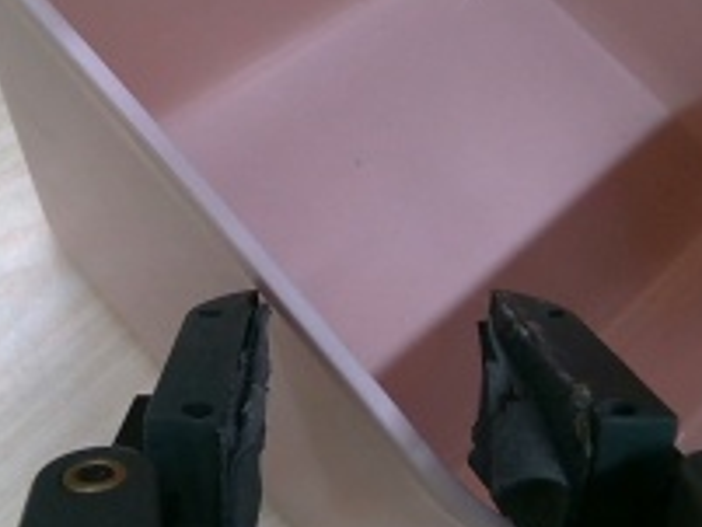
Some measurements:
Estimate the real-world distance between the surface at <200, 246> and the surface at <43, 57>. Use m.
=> roughly 0.035 metres
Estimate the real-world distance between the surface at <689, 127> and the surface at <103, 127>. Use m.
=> roughly 0.248 metres
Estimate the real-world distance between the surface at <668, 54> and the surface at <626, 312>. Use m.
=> roughly 0.099 metres
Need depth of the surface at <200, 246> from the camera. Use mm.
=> Roughly 103 millimetres.
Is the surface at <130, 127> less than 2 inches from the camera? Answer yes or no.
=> No.
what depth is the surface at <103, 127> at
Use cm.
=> The depth is 10.6 centimetres.
